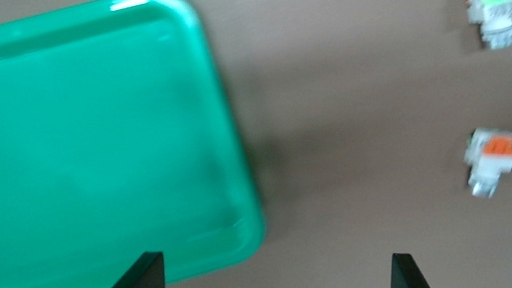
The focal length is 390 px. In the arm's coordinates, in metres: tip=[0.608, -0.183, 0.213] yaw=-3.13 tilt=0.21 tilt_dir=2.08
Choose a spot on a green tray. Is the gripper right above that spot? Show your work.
Green tray: at (113, 159)
Spot straight below the gripper: (269, 119)
Error right in the picture ≈ -0.150 m
Error up in the picture ≈ -0.032 m
Picture right, in the arm's axes = (cos(yaw), sin(yaw)) = (cos(-3.13), sin(-3.13)) = (-1.000, -0.012)
Picture up, in the arm's axes = (-sin(yaw), cos(yaw)) = (0.012, -1.000)
Move = error right × picture right + error up × picture up = -0.150 × (-1.000, -0.012) + (-0.032) × (0.012, -1.000) = (0.150, 0.034) m
New position = tip + move = (0.608, -0.183) + (0.150, 0.034) = (0.758, -0.149) m
Length of the move = √(0.150² + 0.034²) = 0.154 m
Lined up (within 0.02 m)? 0.154 ≥ 0.02, so no
